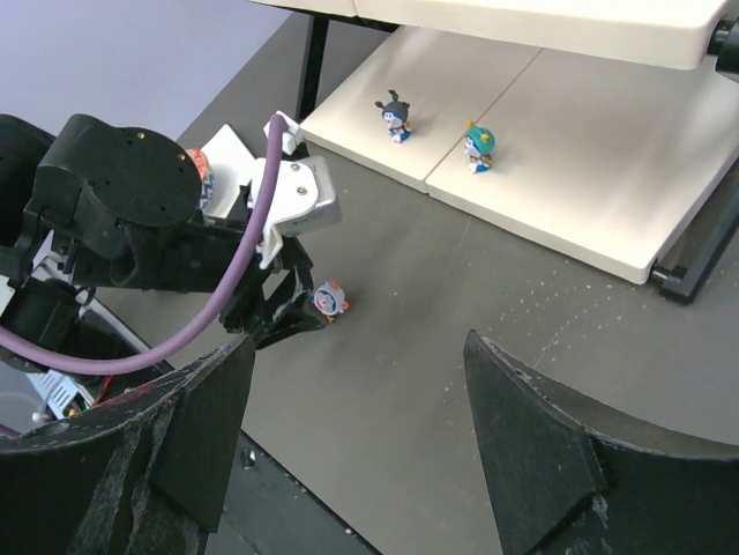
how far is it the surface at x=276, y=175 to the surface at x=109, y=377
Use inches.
Around 17.3 in.
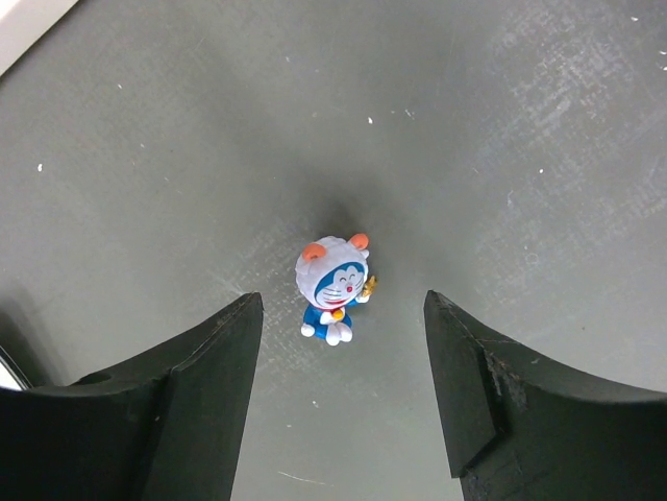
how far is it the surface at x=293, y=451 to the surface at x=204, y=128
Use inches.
Around 6.8 in.
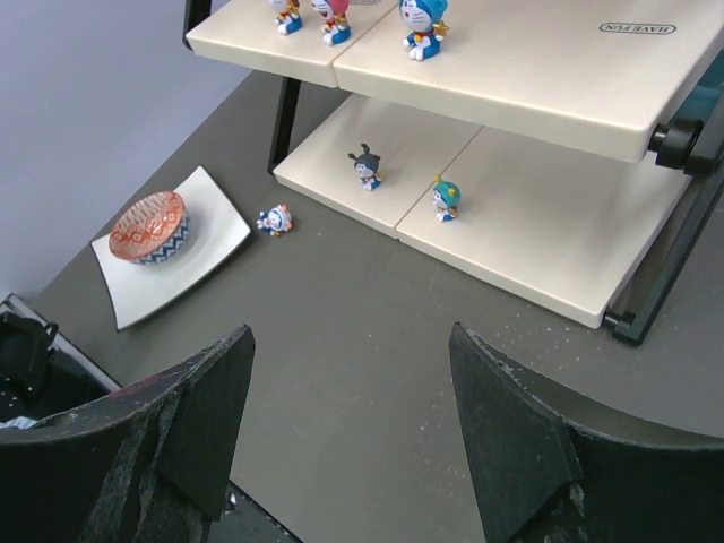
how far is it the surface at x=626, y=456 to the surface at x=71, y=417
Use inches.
Around 3.3 in.
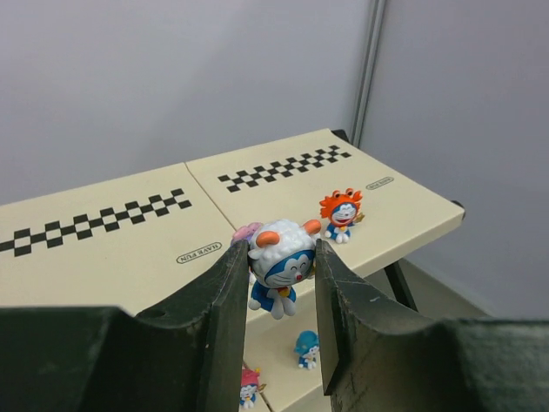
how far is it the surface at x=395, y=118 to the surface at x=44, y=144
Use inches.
Around 29.5 in.
